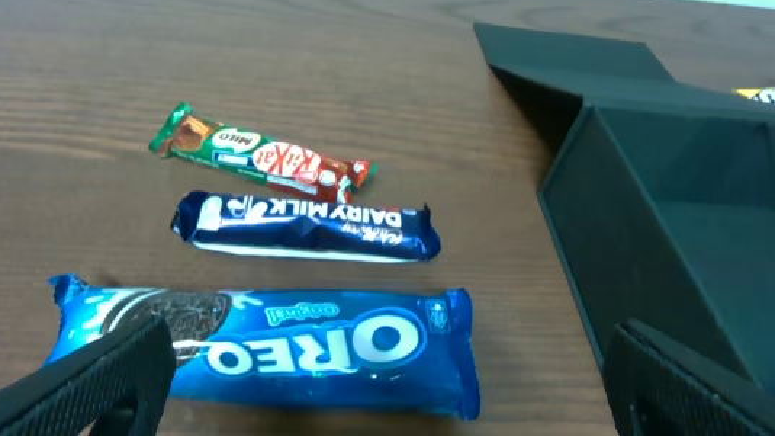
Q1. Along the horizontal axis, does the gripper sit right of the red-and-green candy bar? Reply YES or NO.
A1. YES

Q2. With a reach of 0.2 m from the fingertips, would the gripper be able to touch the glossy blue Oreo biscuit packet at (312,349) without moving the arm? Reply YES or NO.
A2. YES

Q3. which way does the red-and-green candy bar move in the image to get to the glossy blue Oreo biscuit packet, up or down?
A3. Down

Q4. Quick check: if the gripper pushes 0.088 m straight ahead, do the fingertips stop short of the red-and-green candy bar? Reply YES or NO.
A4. YES

